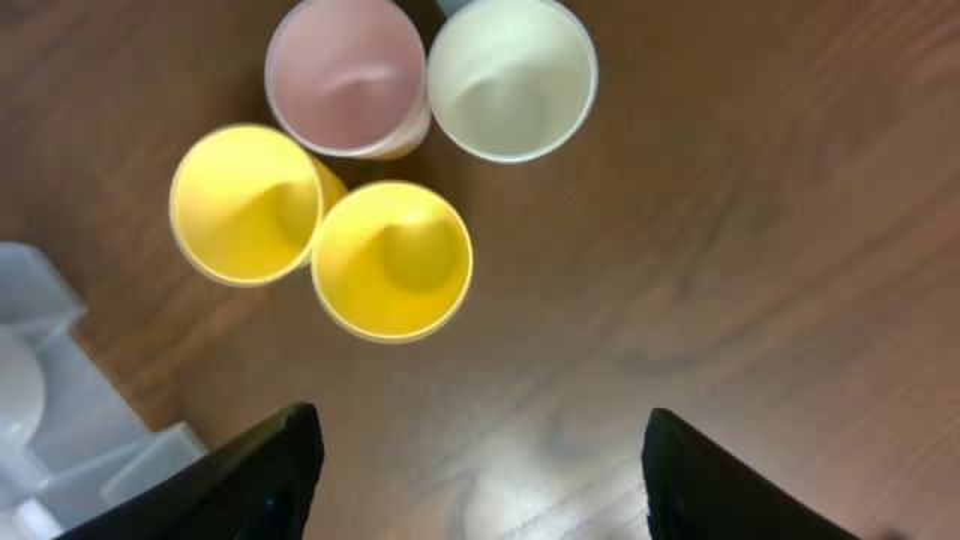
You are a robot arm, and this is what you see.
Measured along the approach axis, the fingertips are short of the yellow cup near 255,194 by two hundred eleven millimetres.
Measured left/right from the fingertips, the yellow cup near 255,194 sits one hundred thirty-four millimetres left.
